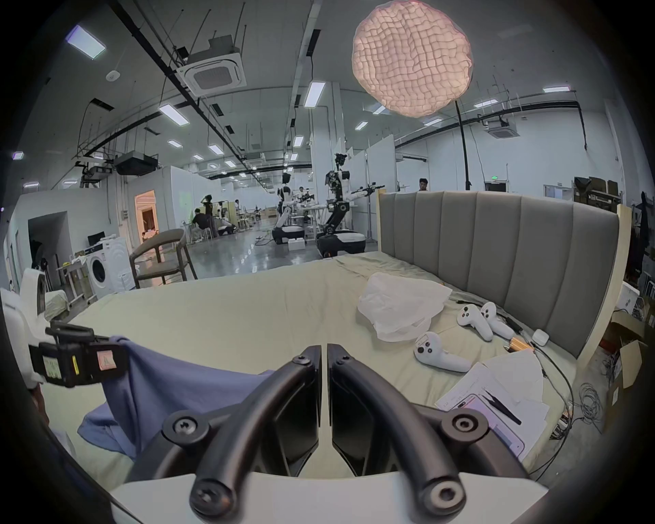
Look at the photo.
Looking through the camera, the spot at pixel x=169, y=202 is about 5.2 metres away.
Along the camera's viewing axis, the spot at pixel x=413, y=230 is 0.8 metres out.
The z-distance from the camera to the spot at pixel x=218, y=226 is 6.3 metres.
